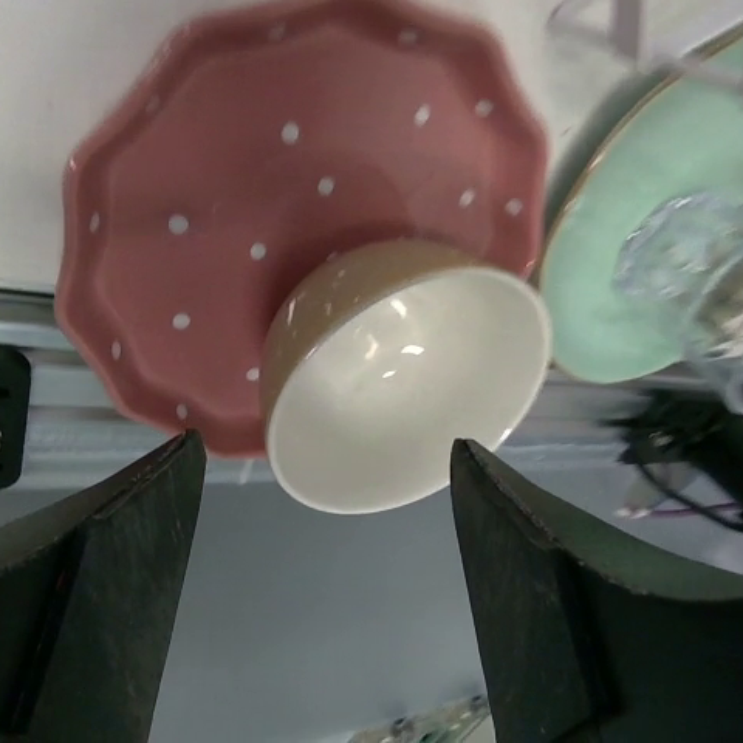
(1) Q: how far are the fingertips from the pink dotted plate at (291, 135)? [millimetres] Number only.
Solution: 119
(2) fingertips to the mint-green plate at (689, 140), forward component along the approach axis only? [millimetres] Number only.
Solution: 188
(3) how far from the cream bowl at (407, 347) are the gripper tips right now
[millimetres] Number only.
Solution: 129
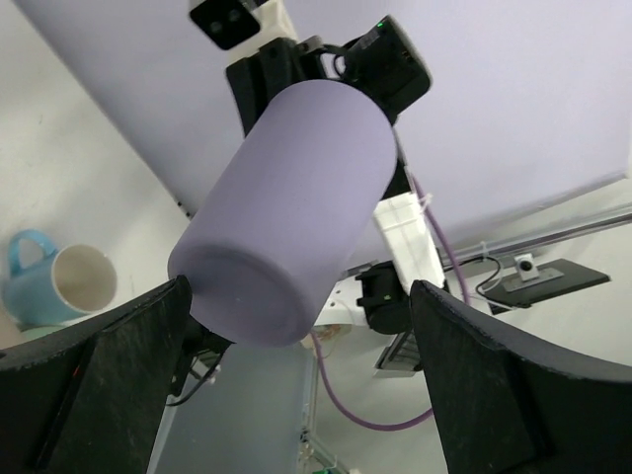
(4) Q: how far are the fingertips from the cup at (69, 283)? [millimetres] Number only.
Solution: 435
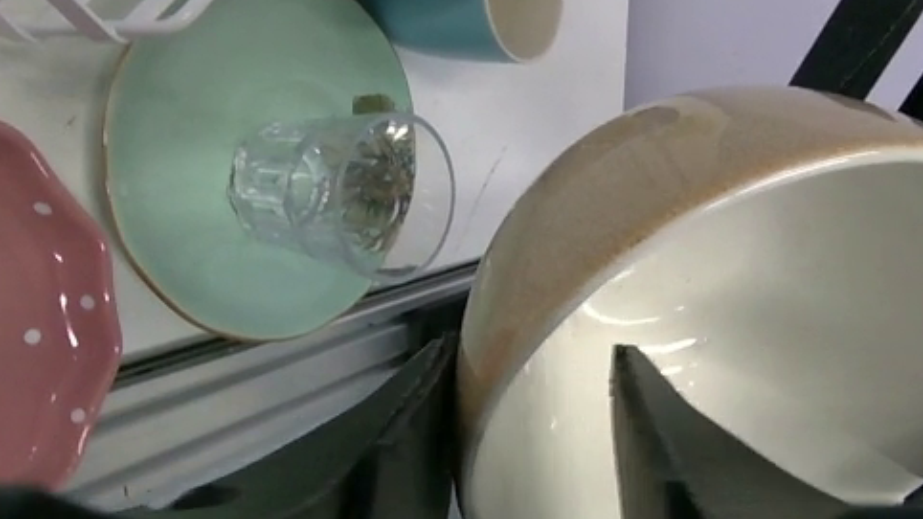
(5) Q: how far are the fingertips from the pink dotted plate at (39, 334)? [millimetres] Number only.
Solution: 269
